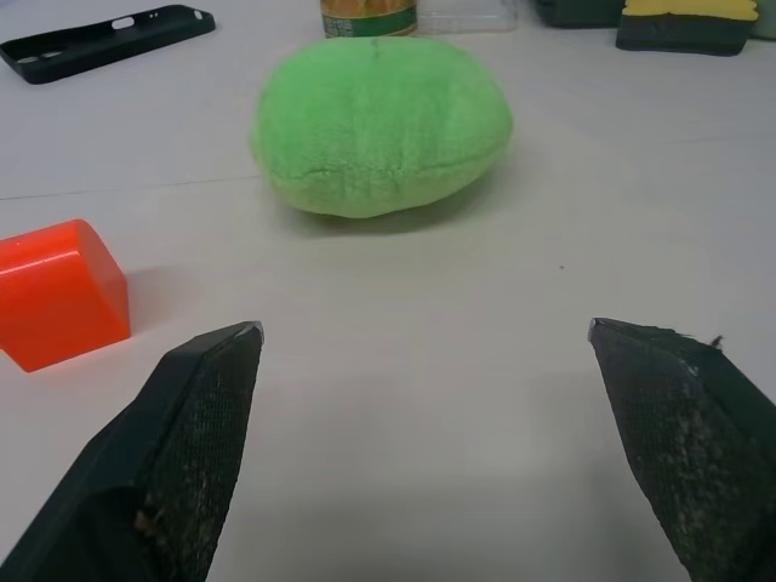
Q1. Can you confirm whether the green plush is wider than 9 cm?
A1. No

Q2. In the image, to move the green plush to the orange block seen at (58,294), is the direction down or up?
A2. Down

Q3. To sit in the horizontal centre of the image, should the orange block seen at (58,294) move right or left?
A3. Right

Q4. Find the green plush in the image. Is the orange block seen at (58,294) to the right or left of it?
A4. Left

